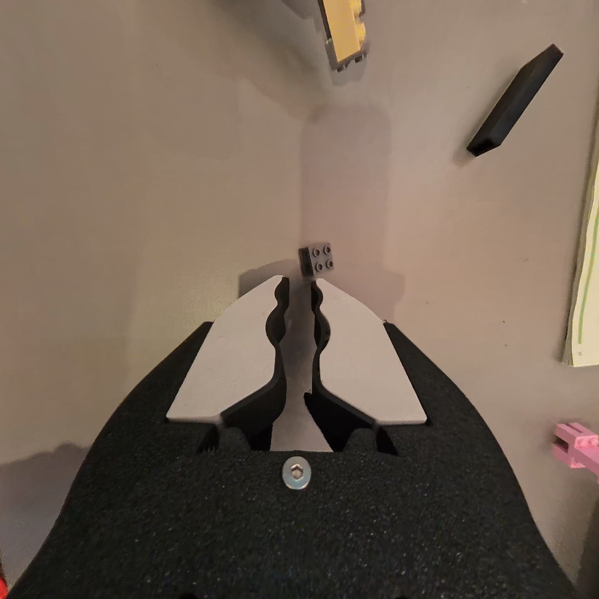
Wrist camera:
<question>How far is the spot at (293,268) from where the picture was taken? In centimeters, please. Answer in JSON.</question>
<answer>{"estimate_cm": 15}</answer>
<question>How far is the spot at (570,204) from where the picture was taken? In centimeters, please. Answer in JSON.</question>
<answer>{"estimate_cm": 15}</answer>
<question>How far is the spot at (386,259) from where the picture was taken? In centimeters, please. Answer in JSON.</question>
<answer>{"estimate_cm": 15}</answer>
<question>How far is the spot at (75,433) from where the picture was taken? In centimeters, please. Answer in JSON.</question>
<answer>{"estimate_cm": 16}</answer>
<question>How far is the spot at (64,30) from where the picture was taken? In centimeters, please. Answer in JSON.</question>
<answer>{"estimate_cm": 12}</answer>
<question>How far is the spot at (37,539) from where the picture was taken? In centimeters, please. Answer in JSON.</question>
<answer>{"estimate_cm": 17}</answer>
